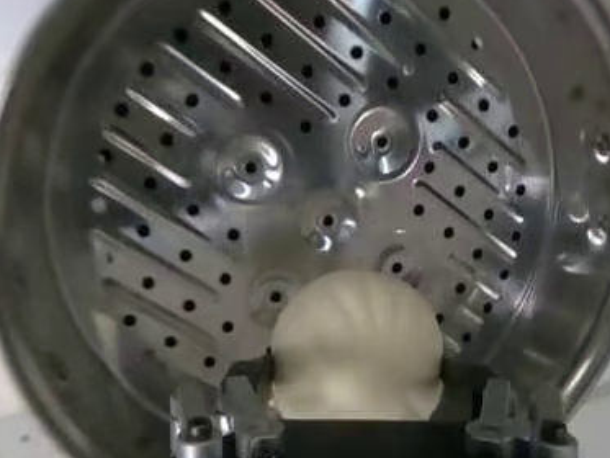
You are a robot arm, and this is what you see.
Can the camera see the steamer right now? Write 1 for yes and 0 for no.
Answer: 1
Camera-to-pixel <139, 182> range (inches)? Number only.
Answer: 10.9
